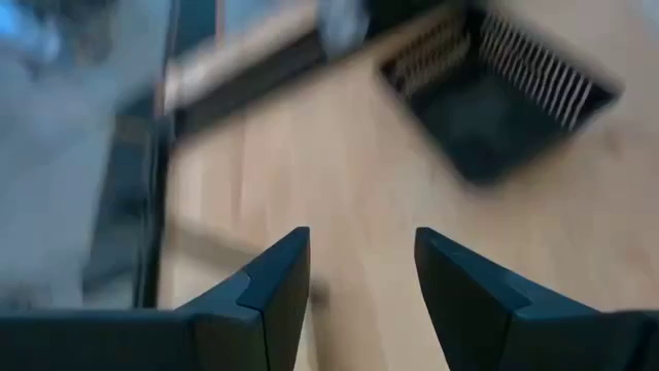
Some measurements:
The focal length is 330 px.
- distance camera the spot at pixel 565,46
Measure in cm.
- 28.8 centimeters
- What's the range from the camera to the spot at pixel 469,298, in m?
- 0.071 meters
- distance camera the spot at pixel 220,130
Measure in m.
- 0.442 meters
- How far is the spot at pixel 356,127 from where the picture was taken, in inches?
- 13.7 inches
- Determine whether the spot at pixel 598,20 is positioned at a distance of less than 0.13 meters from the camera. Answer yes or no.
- no
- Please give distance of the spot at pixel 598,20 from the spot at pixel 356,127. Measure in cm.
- 22.9 centimeters
